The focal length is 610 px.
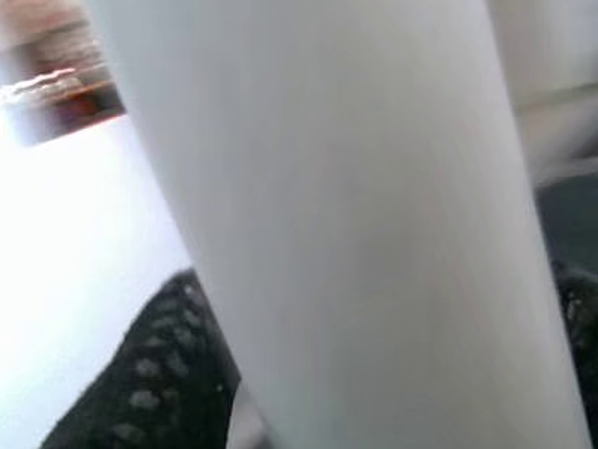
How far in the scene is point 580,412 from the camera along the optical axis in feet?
0.213

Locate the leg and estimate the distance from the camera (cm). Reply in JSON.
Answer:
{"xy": [346, 235], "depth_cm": 5.6}

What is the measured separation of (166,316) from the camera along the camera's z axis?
7.5cm

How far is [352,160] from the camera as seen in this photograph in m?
0.055

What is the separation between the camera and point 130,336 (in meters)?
0.074

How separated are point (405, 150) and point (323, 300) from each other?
16 millimetres

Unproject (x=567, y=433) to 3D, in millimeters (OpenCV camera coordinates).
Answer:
(29, 22, 62)

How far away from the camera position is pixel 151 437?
63mm

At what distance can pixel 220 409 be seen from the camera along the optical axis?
0.072 meters

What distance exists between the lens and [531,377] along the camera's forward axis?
0.195ft

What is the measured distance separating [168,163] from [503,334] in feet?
0.122

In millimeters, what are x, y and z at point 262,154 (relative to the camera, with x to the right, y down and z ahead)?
(-3, -6, 57)

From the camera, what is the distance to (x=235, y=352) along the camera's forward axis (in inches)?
2.65
